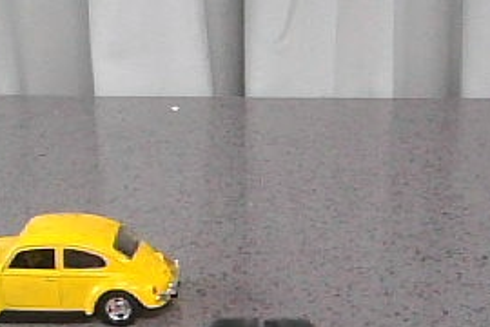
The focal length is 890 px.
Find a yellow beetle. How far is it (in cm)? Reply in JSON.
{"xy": [82, 262], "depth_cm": 39.2}
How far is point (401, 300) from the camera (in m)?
0.417
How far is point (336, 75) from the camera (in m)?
0.741
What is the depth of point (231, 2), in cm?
74.7
